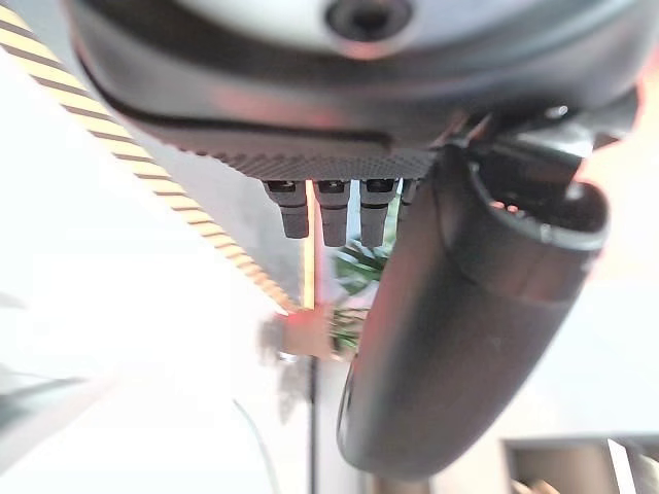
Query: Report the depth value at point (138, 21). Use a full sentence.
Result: Point (138, 21) sits 4.3 centimeters from the camera.
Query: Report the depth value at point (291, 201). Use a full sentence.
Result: Point (291, 201) sits 14.8 centimeters from the camera.
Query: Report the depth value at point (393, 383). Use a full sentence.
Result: Point (393, 383) sits 7.2 centimeters from the camera.
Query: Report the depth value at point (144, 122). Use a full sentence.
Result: Point (144, 122) sits 6.2 centimeters from the camera.
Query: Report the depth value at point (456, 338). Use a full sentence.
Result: Point (456, 338) sits 5.8 centimeters from the camera.
